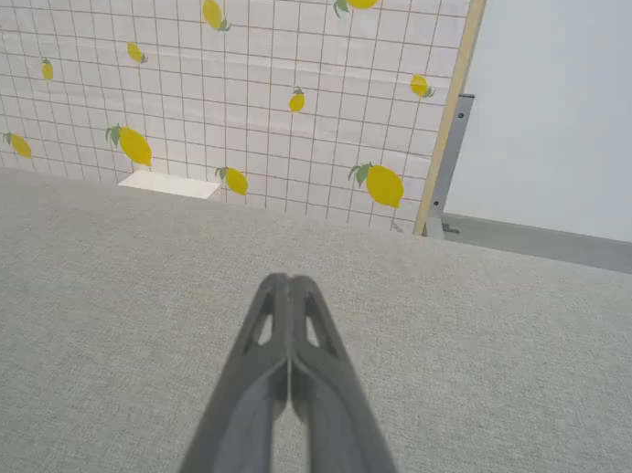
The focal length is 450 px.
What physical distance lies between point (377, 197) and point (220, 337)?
0.725 meters

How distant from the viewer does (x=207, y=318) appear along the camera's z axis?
330 mm

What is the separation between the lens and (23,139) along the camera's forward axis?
109.1cm

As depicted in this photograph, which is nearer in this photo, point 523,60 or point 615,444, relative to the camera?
point 615,444

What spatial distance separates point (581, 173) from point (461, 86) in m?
0.423

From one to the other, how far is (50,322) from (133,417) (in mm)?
109

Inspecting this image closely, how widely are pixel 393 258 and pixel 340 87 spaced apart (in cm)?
55.6

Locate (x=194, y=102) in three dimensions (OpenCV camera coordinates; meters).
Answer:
(-0.261, -0.291, 0.963)

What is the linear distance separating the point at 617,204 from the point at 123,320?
1153 millimetres

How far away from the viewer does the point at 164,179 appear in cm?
104.3

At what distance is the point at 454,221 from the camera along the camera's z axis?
119.3 centimetres

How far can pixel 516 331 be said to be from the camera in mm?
365

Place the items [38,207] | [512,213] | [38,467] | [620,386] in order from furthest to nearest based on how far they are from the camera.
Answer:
1. [512,213]
2. [38,207]
3. [620,386]
4. [38,467]

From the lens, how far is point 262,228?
1.505ft

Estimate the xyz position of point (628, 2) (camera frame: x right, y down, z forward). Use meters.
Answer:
(0.599, -0.451, 0.906)

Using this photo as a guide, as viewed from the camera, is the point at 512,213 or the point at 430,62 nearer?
the point at 430,62

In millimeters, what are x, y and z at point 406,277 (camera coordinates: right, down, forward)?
(81, 36, 412)

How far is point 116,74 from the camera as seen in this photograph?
3.153ft

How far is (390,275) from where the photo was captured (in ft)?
1.350

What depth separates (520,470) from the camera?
0.260 metres

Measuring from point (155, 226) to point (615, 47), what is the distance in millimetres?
984

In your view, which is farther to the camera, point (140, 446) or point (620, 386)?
point (620, 386)

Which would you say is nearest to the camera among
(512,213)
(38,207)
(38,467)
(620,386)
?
(38,467)
